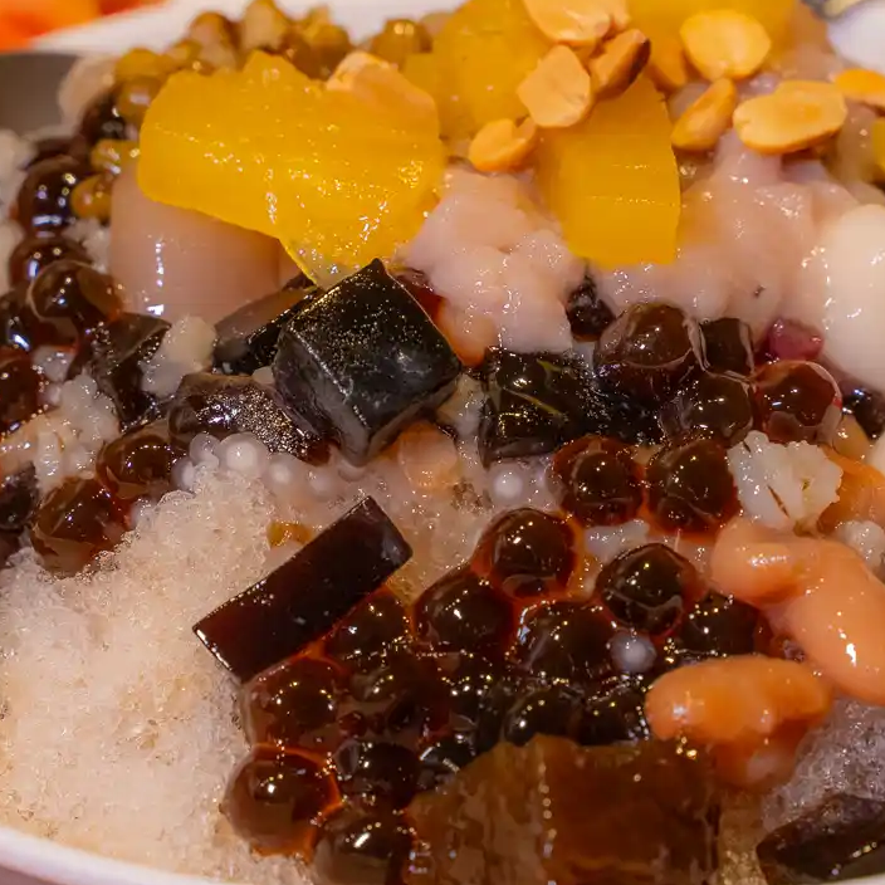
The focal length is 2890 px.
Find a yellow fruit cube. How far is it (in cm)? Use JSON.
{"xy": [293, 159], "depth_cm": 30.7}
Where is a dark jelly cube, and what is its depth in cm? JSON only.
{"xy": [568, 829], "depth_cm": 26.2}
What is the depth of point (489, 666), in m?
0.286
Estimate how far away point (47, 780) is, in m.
0.286
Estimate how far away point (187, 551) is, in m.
0.298
